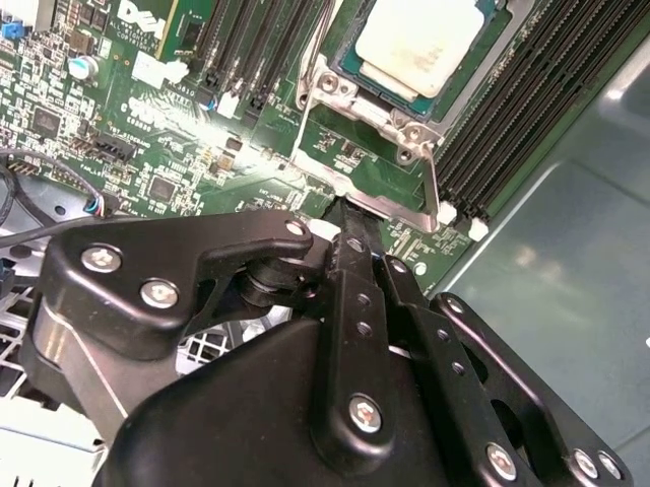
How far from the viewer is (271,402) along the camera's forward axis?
0.064m

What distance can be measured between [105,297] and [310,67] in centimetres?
14.3

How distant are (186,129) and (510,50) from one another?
0.151 meters

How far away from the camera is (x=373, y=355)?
0.076 metres

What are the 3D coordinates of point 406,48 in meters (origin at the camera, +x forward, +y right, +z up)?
(0.167, 0.035, 0.081)

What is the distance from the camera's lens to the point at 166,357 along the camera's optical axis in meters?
0.070

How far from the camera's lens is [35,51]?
17.1 cm

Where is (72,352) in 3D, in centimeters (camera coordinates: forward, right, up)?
(6.7, -4.2, -1.9)

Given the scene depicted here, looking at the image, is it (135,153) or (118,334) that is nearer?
(118,334)

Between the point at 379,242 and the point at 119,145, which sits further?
the point at 119,145

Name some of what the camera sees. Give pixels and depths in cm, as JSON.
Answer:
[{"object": "thin metal locking lever", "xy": [433, 188], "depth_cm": 19.5}, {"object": "cpu cover", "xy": [349, 94], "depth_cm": 17.9}]

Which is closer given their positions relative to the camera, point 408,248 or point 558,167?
point 558,167

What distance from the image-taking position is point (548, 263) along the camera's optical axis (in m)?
0.176

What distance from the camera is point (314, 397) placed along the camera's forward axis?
0.219 feet

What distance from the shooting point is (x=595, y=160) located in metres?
0.175

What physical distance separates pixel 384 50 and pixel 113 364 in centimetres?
15.5

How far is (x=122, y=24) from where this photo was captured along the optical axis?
16.7cm
